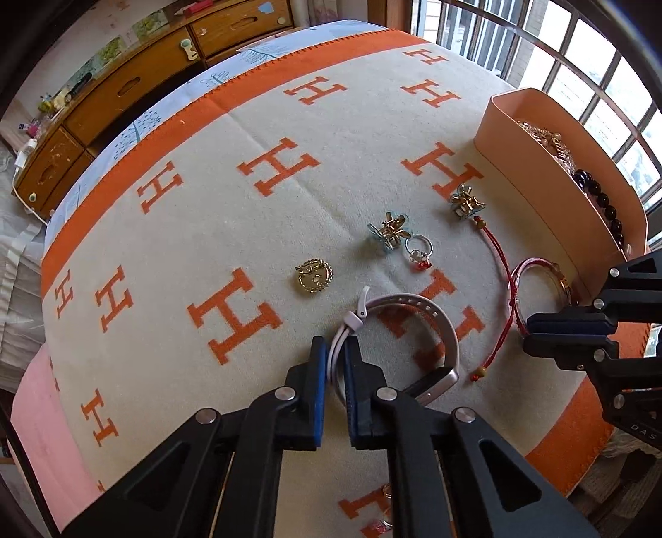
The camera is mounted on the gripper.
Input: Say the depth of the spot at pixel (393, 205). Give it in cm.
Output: ~15.2 centimetres
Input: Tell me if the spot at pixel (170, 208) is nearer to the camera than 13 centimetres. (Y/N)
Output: N
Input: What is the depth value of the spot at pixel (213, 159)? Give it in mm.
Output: ~180 millimetres
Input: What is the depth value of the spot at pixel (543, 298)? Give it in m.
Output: ~0.125 metres
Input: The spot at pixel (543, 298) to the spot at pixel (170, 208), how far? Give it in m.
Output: ~0.283 metres
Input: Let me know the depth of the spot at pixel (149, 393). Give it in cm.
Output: ~13.0 centimetres
